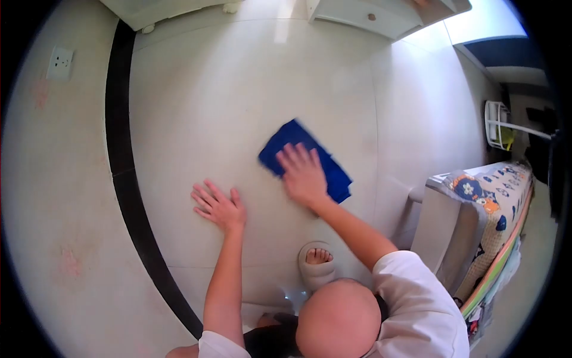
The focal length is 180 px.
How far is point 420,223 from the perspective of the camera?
41.2 cm

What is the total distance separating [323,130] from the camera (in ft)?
1.663

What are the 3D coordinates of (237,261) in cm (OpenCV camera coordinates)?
(-11.0, 21.8, 42.2)

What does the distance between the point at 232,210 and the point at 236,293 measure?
0.225 m

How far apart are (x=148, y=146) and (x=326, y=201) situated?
0.557 metres

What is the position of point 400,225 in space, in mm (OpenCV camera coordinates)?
(502, 213, 633)

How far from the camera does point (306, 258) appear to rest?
1.852 feet

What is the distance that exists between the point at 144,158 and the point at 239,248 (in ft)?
1.338

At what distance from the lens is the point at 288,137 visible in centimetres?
49.3

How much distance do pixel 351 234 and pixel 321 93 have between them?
38.8 cm

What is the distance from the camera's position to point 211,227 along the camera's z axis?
533mm

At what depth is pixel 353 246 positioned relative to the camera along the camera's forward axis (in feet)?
1.298

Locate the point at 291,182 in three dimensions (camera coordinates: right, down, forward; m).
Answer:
(0.029, 0.021, 0.512)

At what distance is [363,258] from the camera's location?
37.3 centimetres

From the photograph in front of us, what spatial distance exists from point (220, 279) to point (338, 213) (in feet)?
1.074

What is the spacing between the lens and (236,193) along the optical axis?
19.67 inches

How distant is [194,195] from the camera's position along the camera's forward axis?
0.506 meters

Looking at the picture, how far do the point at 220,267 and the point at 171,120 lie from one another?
1.415ft
